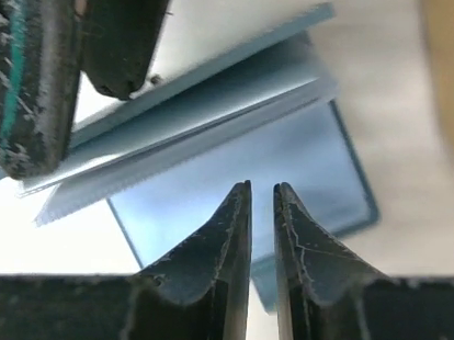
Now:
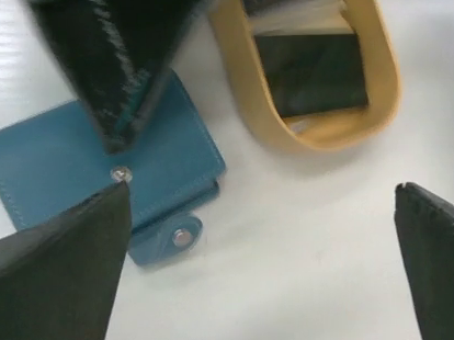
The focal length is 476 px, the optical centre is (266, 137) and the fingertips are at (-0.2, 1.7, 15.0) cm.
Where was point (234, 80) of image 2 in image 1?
[434, 67]
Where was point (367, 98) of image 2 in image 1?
out of view
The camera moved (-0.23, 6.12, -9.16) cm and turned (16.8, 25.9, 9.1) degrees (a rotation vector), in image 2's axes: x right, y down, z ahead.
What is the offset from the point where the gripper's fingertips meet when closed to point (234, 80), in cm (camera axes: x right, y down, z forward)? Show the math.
In image 1: (434, 67)
Lens distortion: small
With the camera's turn undone = (434, 67) rotated by (-16.8, -25.9, -9.1) degrees = (210, 202)
Shift in y = 202 - 80 = 122 px
Pixels from centre = 202 - 137 = 65 px
Depth = (focal length · move down - pixels from centre · move ahead) / shift = (476 · 6.12 - 65 · (-9.16)) / 122 = (2913.12 - (-595.4)) / 122 = 3508.52 / 122 = 28.8 cm
Right of the camera = (x - centre x) · depth / focal length = (234 - 266) · 28.8 / 476 = -1.9 cm
Down from the camera = (y - centre y) · depth / focal length = (80 - 137) · 28.8 / 476 = -3.4 cm
From the fingertips = (right, down, depth) - fingertips = (-1.9, -3.4, 28.8) - (-0.2, 1.7, 15.0) = (-1.7, -5.1, 13.8) cm
Between the fingers? no
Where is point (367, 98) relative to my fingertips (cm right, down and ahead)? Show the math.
In image 1: out of view, so can't triangulate
Depth by eye ≈ 31.5 cm
Right of the camera = (x - centre x) · depth / focal length = (367 - 266) · 31.5 / 476 = 6.7 cm
Down from the camera = (y - centre y) · depth / focal length = (98 - 137) · 31.5 / 476 = -2.6 cm
From the fingertips = (right, down, depth) - fingertips = (6.7, -2.6, 31.5) - (-0.2, 1.7, 15.0) = (6.9, -4.3, 16.5) cm
Between the fingers? no
